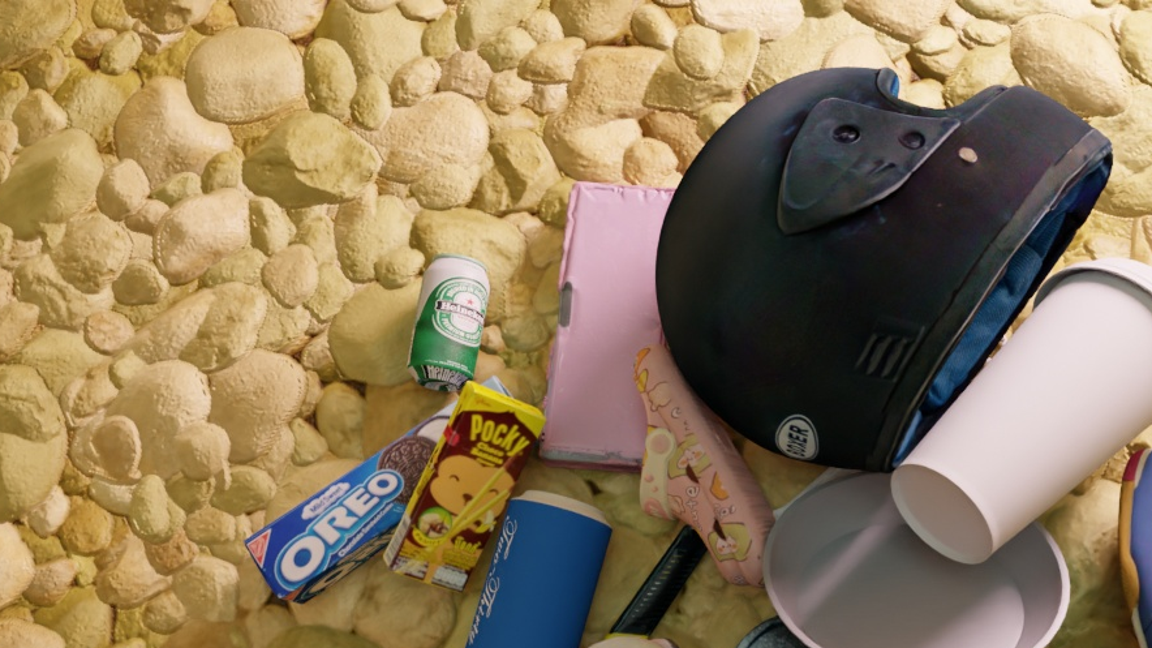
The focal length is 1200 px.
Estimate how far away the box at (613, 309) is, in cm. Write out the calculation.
Opposite edges: (624, 186), (591, 465)
Real size ≈ 22.1 cm
Size in the image = √((624 − 591)² + (465 − 186)²) = 281 px
Depth = focal length × real size / size in the image = 1200 × 22.1 / 281 = 94.4 cm
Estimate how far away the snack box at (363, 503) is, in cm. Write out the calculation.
Opposite edges: (247, 551), (457, 411)
Real size ≈ 19.2 cm
Size in the image = √((457 − 247)² + (551 − 411)²) = 252 px
Depth = focal length × real size / size in the image = 1200 × 19.2 / 252 = 91.4 cm
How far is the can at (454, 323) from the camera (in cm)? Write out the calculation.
Opposite edges: (462, 256), (436, 391)
Real size ≈ 10.8 cm
Size in the image = √((462 − 436)² + (391 − 256)²) = 137 px
Depth = focal length × real size / size in the image = 1200 × 10.8 / 137 = 94.6 cm
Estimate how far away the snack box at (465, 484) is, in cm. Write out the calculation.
Opposite edges: (509, 396), (420, 580)
Real size ≈ 14.9 cm
Size in the image = √((509 − 420)² + (580 − 396)²) = 204 px
Depth = focal length × real size / size in the image = 1200 × 14.9 / 204 = 87.6 cm
